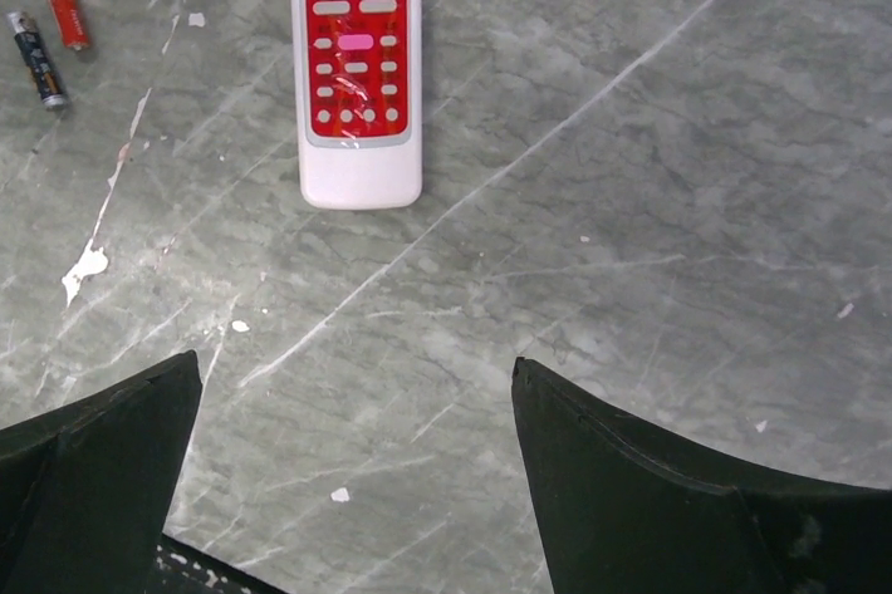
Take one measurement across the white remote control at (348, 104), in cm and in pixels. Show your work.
Real size ~ 5.2 cm
Opposite edges: (297, 104), (420, 104)
Size in pixels = 420 - 297 = 123 px
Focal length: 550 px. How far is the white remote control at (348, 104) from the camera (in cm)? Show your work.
Distance from the camera = focal length * real size / size in pixels = 550 * 5.2 / 123 = 23.3 cm
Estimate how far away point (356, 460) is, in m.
0.289
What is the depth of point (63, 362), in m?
0.285
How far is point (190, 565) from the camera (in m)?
0.311
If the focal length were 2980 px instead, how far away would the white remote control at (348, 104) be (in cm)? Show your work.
Distance from the camera = focal length * real size / size in pixels = 2980 * 5.2 / 123 = 126.0 cm
